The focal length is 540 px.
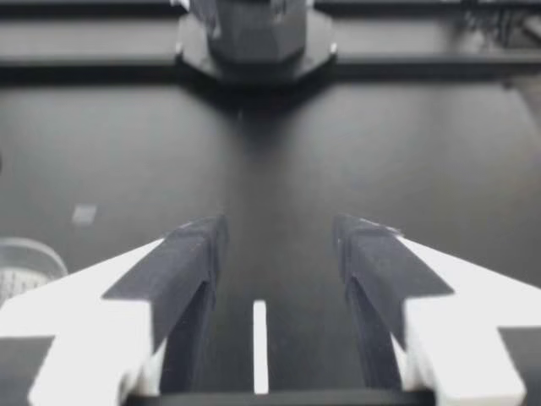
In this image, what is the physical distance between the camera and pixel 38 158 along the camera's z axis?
53.7cm

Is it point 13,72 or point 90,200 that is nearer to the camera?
point 90,200

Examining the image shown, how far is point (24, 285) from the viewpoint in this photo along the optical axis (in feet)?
1.300

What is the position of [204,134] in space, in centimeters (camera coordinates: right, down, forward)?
(-8.6, -6.8, 56.6)

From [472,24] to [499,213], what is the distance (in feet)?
1.186

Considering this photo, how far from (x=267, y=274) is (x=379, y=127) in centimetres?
22.7

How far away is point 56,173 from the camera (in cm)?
52.2

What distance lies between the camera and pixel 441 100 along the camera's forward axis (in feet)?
2.028

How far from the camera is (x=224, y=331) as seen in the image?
1.333 feet

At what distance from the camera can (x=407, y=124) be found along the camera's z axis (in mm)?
585

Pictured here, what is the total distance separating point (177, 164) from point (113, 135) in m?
0.084

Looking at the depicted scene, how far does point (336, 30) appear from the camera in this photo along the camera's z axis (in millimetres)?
722

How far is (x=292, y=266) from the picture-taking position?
44.9 cm

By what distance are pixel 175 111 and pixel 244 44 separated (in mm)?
108

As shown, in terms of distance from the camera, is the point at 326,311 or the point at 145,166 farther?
the point at 145,166

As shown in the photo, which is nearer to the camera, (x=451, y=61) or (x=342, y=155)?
(x=342, y=155)

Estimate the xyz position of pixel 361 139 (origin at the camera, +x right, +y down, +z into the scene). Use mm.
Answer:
(77, -64, 566)

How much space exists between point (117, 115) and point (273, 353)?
33.1 centimetres

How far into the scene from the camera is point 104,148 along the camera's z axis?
21.60 inches

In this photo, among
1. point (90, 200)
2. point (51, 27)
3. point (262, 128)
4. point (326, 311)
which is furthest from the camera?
point (51, 27)

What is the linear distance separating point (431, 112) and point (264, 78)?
0.624 ft

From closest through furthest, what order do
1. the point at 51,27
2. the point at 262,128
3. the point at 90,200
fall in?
the point at 90,200 → the point at 262,128 → the point at 51,27

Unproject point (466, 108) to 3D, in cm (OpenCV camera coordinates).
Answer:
(20.2, -10.3, 60.8)
